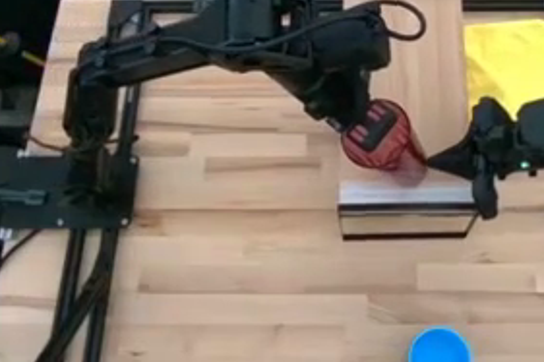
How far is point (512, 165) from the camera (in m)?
0.81
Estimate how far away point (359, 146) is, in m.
0.67
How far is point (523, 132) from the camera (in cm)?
80.4
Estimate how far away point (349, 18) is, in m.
0.59
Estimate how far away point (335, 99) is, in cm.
69.8
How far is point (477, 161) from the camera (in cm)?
82.4
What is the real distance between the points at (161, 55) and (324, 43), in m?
0.16
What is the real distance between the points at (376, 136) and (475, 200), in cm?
17.7
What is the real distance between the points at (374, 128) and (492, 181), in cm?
19.8
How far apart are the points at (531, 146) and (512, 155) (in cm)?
2.8
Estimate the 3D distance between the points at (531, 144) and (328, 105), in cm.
27.5
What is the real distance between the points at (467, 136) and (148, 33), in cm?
43.7
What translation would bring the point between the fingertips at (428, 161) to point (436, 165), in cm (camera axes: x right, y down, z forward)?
1.0, 0.5, -0.9
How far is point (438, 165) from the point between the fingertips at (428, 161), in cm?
1.7
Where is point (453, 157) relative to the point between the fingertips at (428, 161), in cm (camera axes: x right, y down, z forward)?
3.1, -0.9, -3.2
